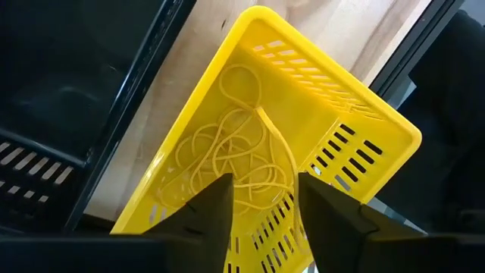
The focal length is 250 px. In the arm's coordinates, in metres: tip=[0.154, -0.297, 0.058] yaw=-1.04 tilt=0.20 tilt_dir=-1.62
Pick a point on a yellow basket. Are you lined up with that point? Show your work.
Yellow basket: pixel (356, 162)
Where the gripper would land: (243, 125)
Gap right in the image ≈ 0.066 m
Gap up in the image ≈ -0.016 m
Image right, in the arm's axes = (cos(yaw), sin(yaw)) = (cos(-1.04), sin(-1.04)) = (0.506, -0.862)
Image up, in the arm's axes = (-sin(yaw), cos(yaw)) = (0.862, 0.506)
Move = gap right × image right + gap up × image up = 0.066 × (0.506, -0.862) + (-0.016) × (0.862, 0.506) = (0.020, -0.065) m
Goal = tip + move = (0.154, -0.297) + (0.020, -0.065) = (0.174, -0.362) m
Length of the move = √(0.020² + (-0.065)²) = 0.068 m
Lined up (within 0.02 m)? 0.068 ≥ 0.02, so no
